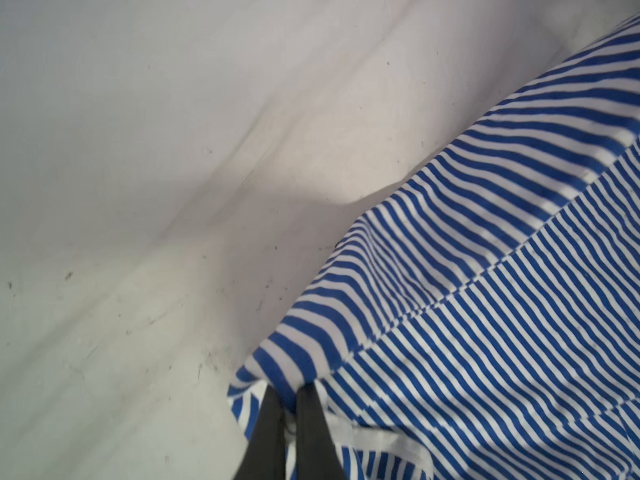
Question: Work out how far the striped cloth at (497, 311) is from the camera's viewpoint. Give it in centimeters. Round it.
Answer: 20 cm

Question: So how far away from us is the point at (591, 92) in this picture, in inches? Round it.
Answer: 6 in

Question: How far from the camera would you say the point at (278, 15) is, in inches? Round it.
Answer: 8 in

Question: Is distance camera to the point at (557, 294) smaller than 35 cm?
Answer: yes

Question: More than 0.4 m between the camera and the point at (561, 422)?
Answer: no

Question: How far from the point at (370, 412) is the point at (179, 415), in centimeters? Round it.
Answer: 13 cm

